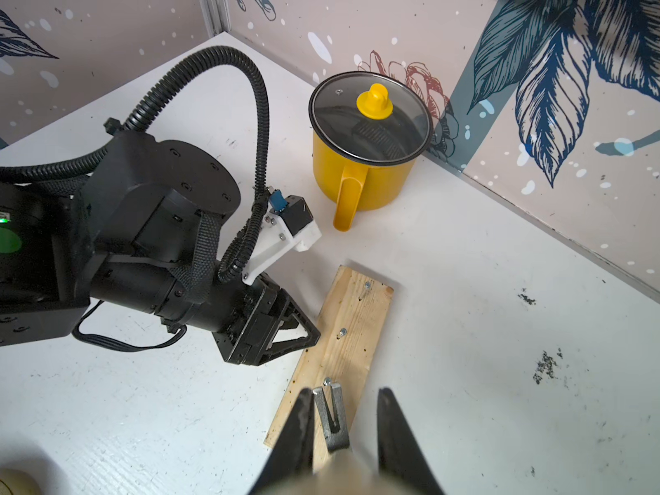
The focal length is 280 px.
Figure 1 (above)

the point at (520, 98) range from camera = 41 cm
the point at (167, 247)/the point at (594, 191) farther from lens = the point at (594, 191)
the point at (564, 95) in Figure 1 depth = 38 cm
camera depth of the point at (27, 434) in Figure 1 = 31 cm
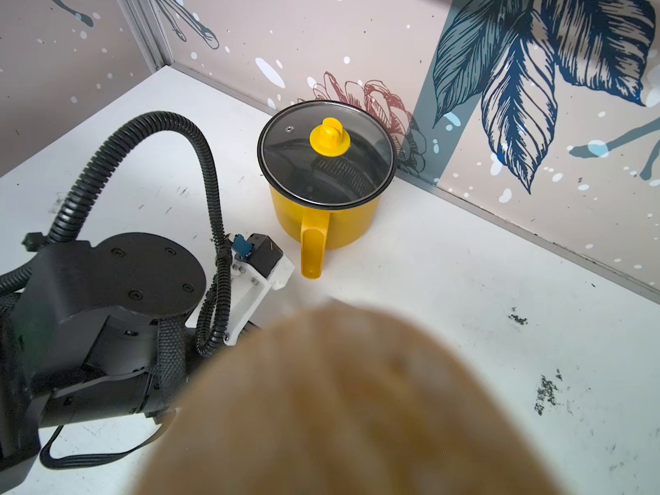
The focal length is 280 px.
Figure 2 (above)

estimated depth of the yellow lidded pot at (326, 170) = 33 cm
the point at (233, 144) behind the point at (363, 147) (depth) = 16 cm
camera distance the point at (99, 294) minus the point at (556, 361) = -23 cm
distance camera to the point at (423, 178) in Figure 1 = 50 cm
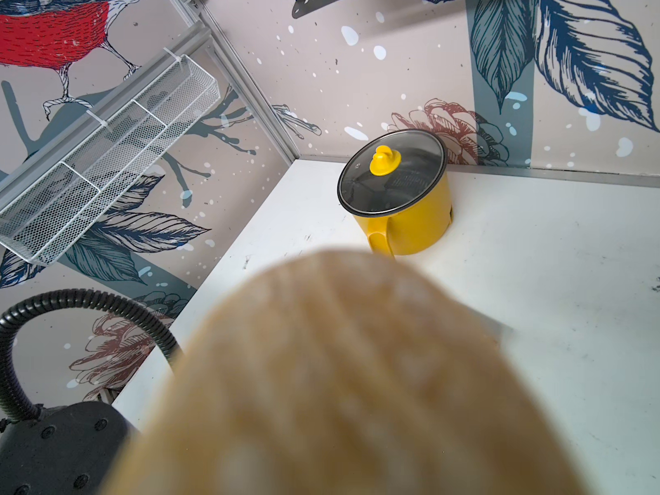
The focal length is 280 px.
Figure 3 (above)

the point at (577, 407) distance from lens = 28 cm
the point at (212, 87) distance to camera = 61 cm
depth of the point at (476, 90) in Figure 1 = 44 cm
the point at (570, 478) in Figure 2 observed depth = 31 cm
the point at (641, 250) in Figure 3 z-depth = 32 cm
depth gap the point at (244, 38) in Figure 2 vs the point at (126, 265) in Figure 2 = 35 cm
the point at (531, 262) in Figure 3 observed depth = 37 cm
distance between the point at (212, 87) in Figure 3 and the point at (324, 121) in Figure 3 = 26 cm
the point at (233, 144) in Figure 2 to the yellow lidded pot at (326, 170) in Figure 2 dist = 26 cm
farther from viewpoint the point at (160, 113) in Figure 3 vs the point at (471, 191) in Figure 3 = the point at (160, 113) in Figure 3
